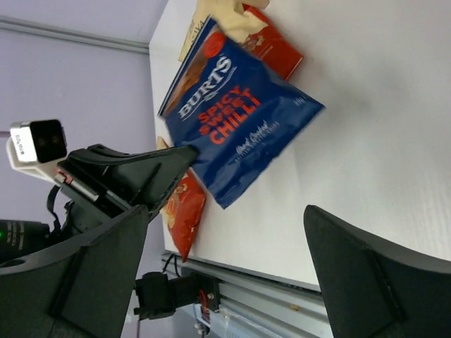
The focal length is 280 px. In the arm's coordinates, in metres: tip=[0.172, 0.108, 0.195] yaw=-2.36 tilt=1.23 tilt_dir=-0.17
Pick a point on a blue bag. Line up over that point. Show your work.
Blue bag: at (227, 107)
Going straight down, the gripper lands at: (403, 192)
Gap right in the picture ≈ -0.084 m
Gap up in the picture ≈ 0.077 m
Picture right, in the arm's axes = (cos(yaw), sin(yaw)) = (cos(-2.36), sin(-2.36)) = (-0.710, -0.704)
Picture up, in the arm's axes = (-sin(yaw), cos(yaw)) = (0.704, -0.710)
Move = gap right × picture right + gap up × picture up = -0.084 × (-0.710, -0.704) + 0.077 × (0.704, -0.710) = (0.114, 0.004) m
Target = tip + move = (0.172, 0.108) + (0.114, 0.004) = (0.286, 0.112) m
Length of the move = √(0.114² + 0.004²) = 0.114 m
Lined up to begin with (within 0.02 m)? 0.114 ≥ 0.02, so no
